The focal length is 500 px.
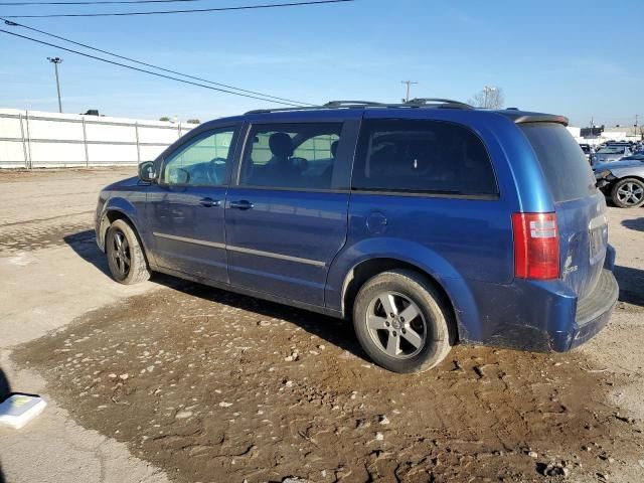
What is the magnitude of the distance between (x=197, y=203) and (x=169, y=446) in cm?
239

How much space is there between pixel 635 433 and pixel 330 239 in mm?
2236

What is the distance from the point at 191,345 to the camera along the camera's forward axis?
4105 mm

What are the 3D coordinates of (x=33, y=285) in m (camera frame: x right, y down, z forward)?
(-3.29, 0.50, 5.73)

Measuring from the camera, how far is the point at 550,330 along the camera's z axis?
301 cm

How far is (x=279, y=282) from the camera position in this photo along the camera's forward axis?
4164 mm

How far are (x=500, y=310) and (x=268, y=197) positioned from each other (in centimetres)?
201

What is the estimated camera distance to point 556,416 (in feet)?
10.2

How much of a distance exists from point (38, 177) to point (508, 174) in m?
21.6

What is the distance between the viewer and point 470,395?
3.35 meters

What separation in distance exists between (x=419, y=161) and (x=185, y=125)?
34.7m

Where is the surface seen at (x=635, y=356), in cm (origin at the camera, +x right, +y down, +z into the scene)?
(244, 90, 391)

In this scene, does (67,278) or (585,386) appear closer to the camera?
(585,386)

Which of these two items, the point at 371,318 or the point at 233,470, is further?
the point at 371,318

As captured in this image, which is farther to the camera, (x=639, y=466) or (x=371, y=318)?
(x=371, y=318)

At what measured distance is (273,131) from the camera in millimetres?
4289

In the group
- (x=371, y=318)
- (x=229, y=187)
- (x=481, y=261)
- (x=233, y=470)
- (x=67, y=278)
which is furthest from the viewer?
(x=67, y=278)

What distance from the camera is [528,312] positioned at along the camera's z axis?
9.95ft

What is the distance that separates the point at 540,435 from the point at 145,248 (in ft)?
13.7

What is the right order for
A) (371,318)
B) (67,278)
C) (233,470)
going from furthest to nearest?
(67,278) → (371,318) → (233,470)

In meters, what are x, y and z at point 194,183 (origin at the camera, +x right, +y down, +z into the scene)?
(-1.21, -0.55, 4.80)

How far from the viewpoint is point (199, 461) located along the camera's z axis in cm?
266

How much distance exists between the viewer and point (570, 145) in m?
3.63
